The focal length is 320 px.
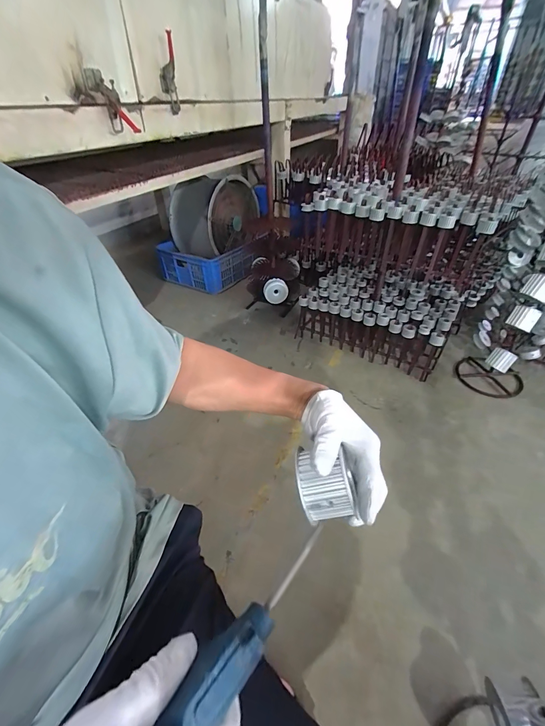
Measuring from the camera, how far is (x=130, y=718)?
6.37 inches

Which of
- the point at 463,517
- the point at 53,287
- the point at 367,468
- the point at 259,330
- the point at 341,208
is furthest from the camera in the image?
the point at 259,330

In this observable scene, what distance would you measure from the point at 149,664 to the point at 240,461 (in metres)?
0.70

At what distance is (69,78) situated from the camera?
2.146ft

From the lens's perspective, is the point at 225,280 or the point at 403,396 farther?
the point at 225,280

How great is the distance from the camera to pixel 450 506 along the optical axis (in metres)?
0.76

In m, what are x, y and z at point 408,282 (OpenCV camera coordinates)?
(0.513, -0.304, 1.206)

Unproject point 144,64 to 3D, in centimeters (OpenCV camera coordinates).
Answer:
(-31.4, -73.2, 78.2)

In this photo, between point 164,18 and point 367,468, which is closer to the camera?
point 367,468

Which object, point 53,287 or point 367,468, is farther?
point 367,468

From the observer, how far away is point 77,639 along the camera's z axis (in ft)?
0.81

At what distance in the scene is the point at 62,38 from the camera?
24.22 inches

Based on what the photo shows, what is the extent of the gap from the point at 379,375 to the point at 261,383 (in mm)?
787

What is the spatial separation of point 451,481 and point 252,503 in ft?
1.64

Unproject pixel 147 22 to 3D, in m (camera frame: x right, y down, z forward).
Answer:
(-0.290, -0.786, 0.739)

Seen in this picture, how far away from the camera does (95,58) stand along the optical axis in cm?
67.8

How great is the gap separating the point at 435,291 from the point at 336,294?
14.08 inches

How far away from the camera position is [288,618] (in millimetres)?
588

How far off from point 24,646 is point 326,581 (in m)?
0.56

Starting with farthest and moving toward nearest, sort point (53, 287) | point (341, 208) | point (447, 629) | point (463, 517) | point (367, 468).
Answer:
point (341, 208)
point (463, 517)
point (447, 629)
point (367, 468)
point (53, 287)

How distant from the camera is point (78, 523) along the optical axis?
0.23m

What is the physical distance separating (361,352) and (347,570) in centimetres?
72.0

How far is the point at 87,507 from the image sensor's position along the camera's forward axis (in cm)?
24.1
